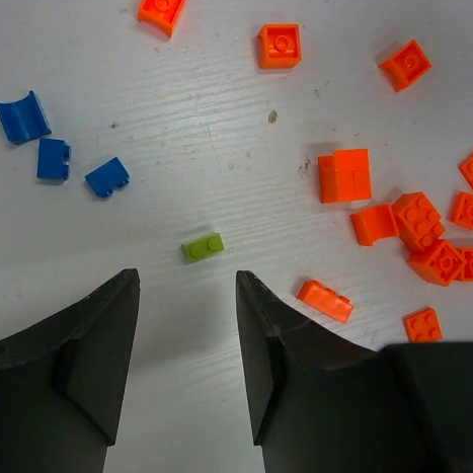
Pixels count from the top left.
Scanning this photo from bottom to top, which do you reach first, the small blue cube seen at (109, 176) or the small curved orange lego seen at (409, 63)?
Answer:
the small blue cube
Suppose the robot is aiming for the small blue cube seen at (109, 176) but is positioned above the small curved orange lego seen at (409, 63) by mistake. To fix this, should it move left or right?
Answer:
left
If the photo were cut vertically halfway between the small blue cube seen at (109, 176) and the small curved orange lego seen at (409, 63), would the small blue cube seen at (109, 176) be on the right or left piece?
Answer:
left
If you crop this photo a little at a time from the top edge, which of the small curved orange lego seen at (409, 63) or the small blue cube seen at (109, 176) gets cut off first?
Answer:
the small curved orange lego
